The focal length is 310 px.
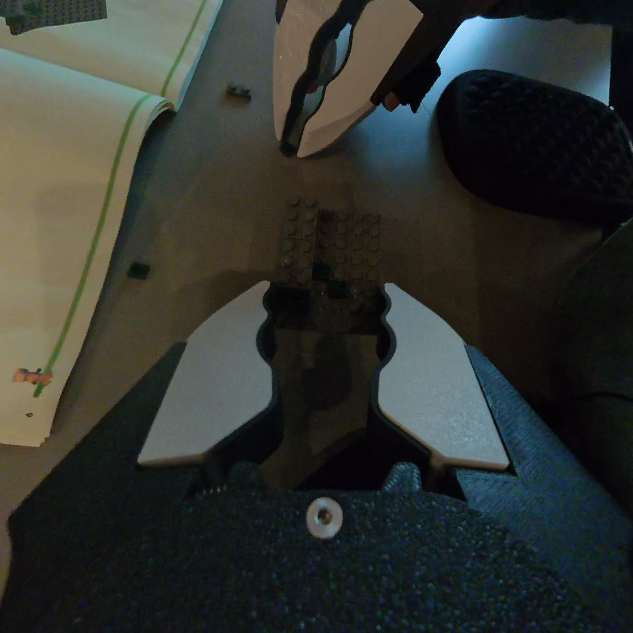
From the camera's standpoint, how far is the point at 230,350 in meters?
0.090

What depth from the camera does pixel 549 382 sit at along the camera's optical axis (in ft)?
0.628

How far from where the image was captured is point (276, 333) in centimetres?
16.7

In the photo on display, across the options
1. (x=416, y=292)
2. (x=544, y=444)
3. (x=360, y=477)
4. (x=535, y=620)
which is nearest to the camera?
(x=535, y=620)

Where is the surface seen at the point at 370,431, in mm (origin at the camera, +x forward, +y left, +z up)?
(77, -14, -29)

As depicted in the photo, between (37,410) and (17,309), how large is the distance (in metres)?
0.046

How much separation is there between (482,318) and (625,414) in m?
0.083

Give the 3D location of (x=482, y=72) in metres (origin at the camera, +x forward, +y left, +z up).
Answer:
(0.234, -0.134, 0.197)

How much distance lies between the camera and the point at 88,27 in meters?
0.188

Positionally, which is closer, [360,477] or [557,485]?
[557,485]

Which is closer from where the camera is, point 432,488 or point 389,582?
point 389,582

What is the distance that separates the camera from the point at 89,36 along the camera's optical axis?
0.186m

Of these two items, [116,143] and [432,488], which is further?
[116,143]

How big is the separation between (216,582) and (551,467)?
63 millimetres

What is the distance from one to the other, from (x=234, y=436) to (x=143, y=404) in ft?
0.081

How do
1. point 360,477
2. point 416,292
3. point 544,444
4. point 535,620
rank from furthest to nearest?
point 416,292
point 360,477
point 544,444
point 535,620

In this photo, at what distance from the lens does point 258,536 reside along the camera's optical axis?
48 mm

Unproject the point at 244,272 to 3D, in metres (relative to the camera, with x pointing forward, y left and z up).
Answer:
(0.172, 0.040, 0.025)

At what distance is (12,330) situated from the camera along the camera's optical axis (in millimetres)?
140

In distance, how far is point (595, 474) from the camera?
0.443 feet

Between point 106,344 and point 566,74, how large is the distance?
0.460 m

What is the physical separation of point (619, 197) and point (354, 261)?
24.1 cm

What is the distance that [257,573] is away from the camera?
1.76 inches
